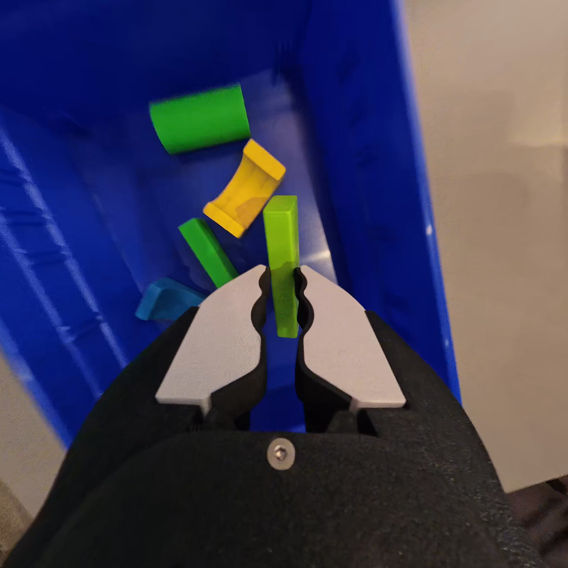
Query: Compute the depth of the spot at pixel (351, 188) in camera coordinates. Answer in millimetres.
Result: Its depth is about 169 millimetres.
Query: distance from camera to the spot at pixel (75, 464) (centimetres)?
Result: Maybe 5.0 centimetres.
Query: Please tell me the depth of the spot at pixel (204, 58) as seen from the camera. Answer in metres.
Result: It's about 0.153 metres away.
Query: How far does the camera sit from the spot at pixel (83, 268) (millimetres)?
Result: Estimated at 163 millimetres.
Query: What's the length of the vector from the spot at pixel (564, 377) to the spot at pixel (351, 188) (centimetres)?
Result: The distance is about 31.8 centimetres.
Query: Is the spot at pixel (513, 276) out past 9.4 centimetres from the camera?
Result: Yes
